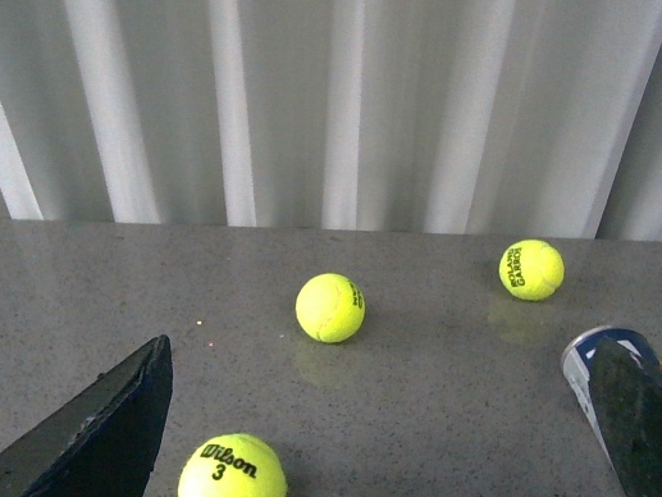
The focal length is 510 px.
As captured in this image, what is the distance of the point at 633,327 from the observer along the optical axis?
56.4cm

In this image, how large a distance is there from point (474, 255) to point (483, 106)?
0.625 ft

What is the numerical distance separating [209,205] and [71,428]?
679mm

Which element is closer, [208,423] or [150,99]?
[208,423]

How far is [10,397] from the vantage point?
43.1 cm

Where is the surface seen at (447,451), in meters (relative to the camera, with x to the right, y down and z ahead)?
(0.094, 0.164, 0.410)

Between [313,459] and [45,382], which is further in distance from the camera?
[45,382]

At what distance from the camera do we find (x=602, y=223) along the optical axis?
0.745 meters

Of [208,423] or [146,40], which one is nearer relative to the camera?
[208,423]

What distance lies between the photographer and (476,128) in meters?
0.635

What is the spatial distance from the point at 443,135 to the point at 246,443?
1.539ft

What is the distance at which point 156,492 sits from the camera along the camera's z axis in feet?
1.200

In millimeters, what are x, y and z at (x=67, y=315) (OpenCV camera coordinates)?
(-275, 70, 527)

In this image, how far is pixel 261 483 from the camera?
0.318 m

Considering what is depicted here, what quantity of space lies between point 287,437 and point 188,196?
0.422 meters

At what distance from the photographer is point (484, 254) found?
0.683 metres

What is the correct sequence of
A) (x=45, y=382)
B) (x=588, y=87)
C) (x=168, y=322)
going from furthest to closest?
(x=588, y=87) > (x=168, y=322) > (x=45, y=382)

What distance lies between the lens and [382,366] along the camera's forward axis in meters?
0.490

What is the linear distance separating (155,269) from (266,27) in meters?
0.309

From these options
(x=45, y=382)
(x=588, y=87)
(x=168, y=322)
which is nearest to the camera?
(x=45, y=382)

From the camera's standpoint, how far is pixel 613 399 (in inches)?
3.63

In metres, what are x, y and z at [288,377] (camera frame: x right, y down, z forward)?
(-0.039, 0.119, 0.471)

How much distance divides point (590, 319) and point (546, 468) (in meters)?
0.231
